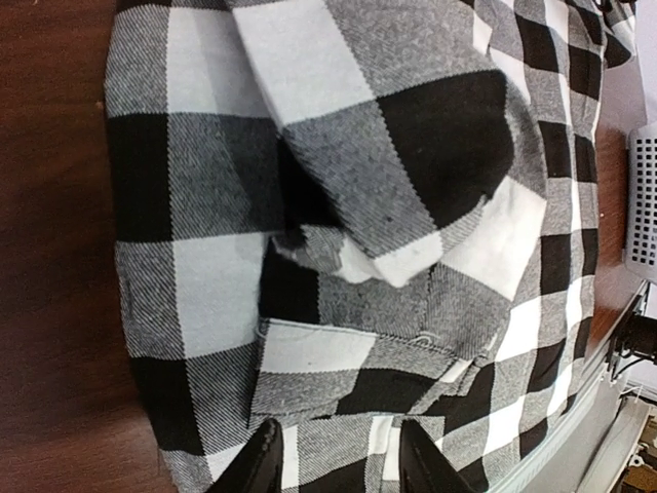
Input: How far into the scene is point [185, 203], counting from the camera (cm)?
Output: About 8.7 cm
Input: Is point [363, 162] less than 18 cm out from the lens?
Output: Yes
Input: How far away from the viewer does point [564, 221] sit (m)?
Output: About 0.198 m
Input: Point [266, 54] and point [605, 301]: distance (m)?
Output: About 0.449 m
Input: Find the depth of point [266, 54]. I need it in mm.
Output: About 74 mm
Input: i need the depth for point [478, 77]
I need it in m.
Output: About 0.079 m
